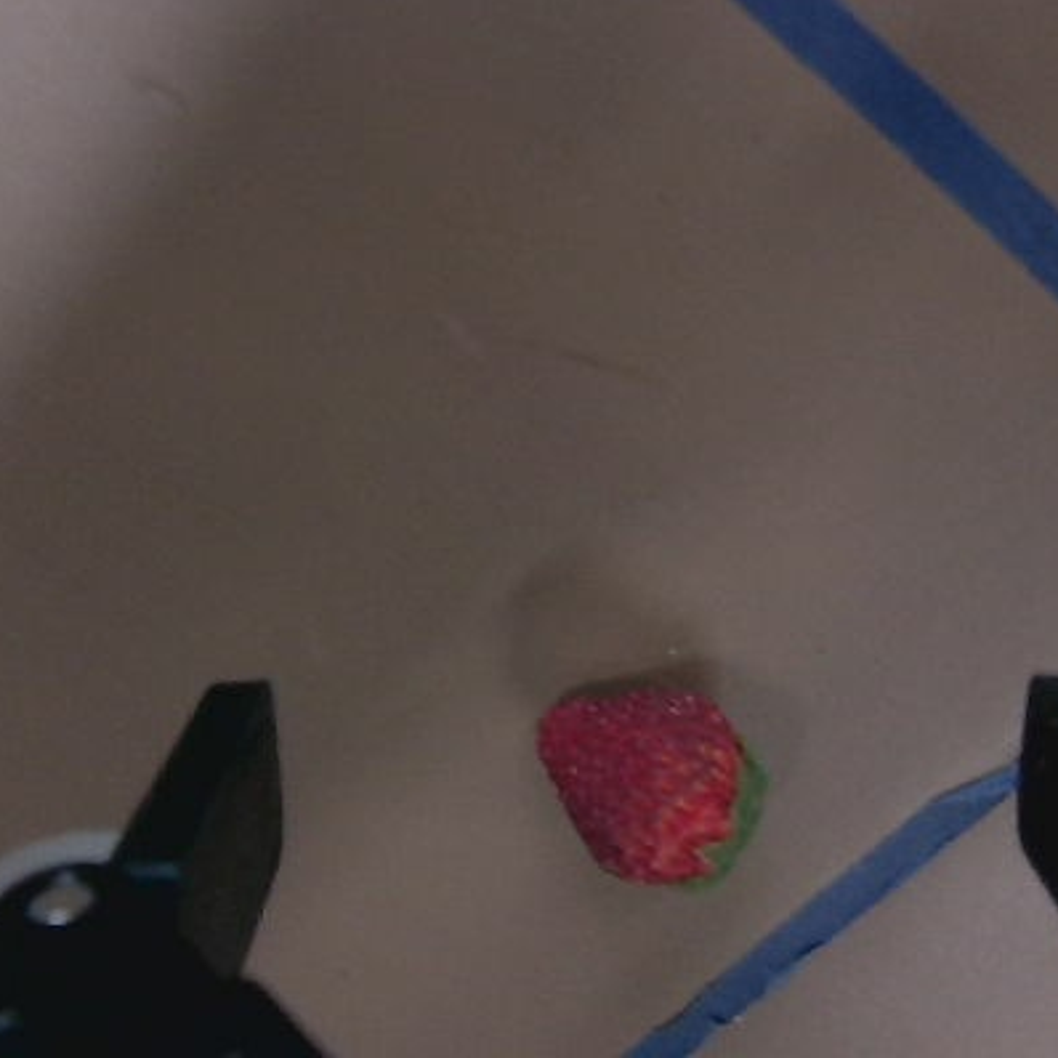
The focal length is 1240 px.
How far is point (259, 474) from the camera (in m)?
0.208
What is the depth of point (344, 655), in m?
0.219
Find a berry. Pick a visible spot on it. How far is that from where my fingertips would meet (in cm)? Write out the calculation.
Where the fingertips would meet: pixel (645, 718), depth ~ 15.9 cm
Berry: pixel (657, 782), depth ~ 19.8 cm
Forward = object depth - fingertip depth = 19.8 - 15.9 = 3.9 cm
Right of the fingertips ~ 0.5 cm
Down from the fingertips ~ 2.0 cm
Distance = sqrt(forward**2 + right**2 + down**2) = sqrt(3.9**2 + 0.5**2 + 2.0**2) = 4.4 cm
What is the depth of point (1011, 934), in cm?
23.5
